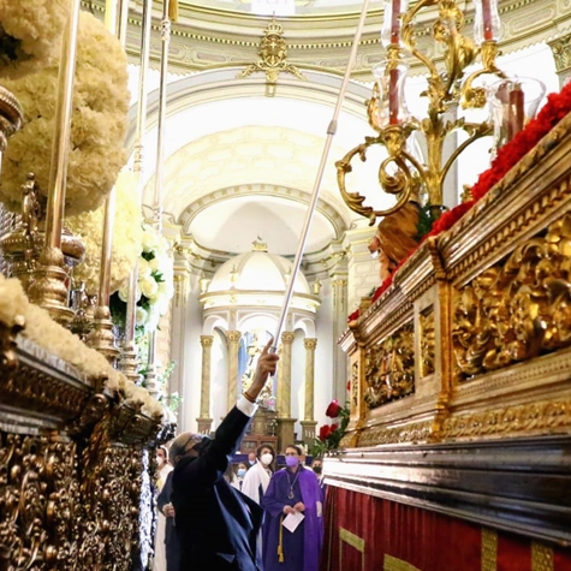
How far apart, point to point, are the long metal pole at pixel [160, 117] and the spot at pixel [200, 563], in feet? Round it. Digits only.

7

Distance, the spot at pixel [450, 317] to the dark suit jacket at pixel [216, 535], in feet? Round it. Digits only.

5

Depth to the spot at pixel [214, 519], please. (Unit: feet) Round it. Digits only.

13

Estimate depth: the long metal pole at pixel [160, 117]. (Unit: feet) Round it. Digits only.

15

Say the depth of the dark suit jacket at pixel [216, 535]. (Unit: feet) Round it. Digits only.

13

